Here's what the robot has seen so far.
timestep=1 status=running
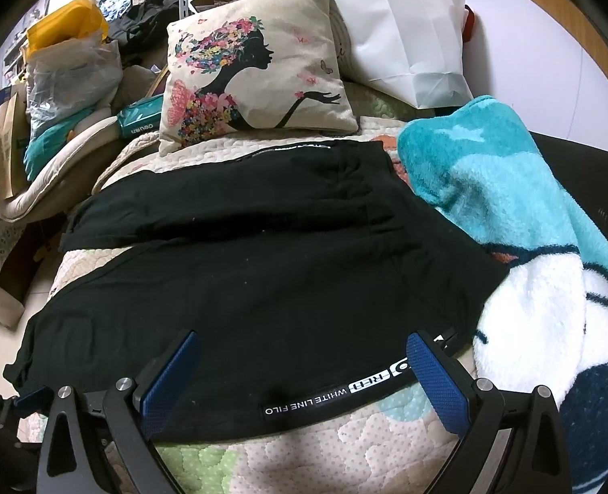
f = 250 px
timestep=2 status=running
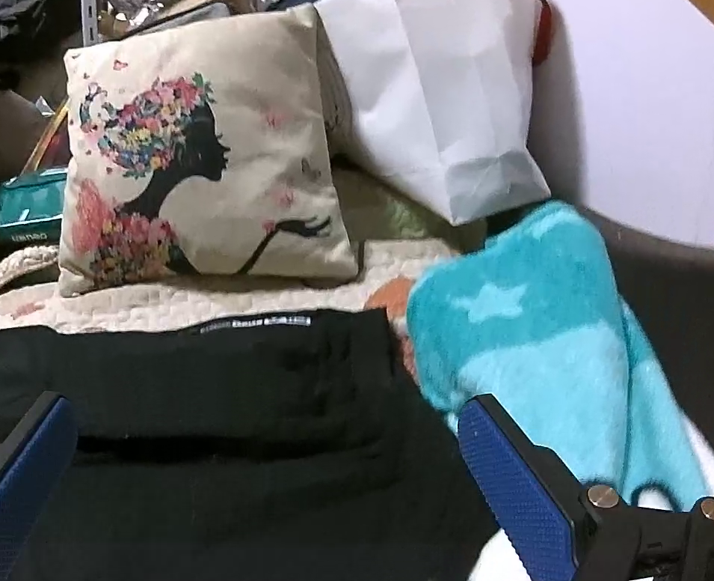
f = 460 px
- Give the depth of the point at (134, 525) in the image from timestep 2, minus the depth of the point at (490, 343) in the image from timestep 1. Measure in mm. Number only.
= 128
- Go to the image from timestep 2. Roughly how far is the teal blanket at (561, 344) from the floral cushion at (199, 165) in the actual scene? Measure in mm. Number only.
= 409
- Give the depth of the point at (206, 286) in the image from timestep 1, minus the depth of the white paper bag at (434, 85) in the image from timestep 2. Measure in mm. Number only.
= -320
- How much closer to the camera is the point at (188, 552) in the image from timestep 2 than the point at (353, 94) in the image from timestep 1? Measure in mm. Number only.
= 226
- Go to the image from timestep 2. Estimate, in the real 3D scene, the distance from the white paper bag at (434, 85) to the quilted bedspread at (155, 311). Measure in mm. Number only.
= 426
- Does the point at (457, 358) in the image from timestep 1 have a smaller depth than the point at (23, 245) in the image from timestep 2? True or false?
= true
